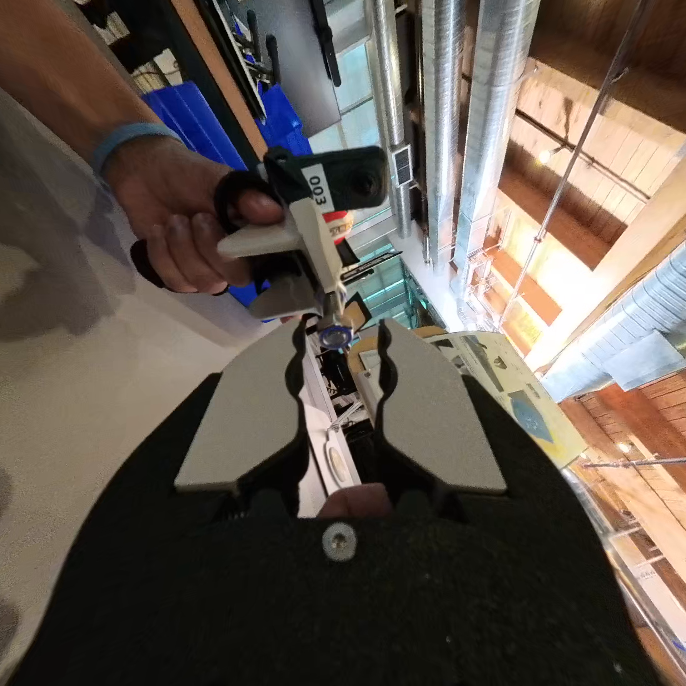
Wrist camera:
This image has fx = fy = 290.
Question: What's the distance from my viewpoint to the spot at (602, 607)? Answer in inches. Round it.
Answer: 2in

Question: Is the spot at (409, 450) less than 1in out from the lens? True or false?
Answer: false

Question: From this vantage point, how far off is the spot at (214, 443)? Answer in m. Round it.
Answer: 0.07m

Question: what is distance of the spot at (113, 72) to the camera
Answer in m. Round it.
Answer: 0.21m

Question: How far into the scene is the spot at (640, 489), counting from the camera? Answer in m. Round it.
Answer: 3.95m

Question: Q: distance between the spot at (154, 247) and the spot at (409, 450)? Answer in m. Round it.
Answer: 0.20m

